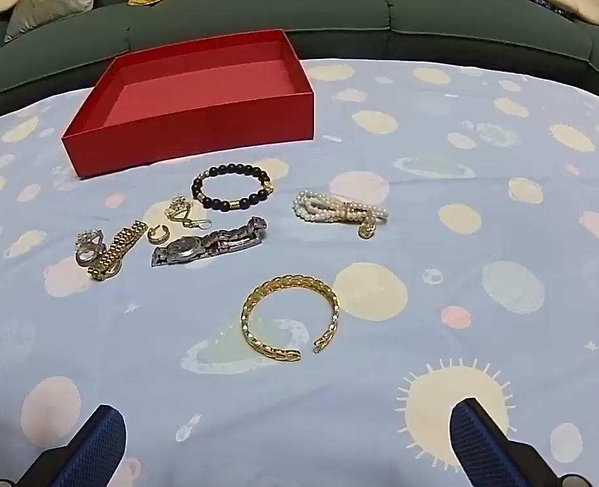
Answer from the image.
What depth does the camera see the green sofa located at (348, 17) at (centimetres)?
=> Roughly 92.4 cm.
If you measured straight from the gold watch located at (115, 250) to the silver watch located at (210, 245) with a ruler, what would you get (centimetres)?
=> 7.4 cm or so.
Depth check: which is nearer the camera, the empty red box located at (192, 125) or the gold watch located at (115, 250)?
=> It's the gold watch.
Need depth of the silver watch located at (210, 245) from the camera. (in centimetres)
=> Somewhere near 27.5 cm.
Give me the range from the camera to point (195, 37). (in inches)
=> About 36.9 in from the camera.
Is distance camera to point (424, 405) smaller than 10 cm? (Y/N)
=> N
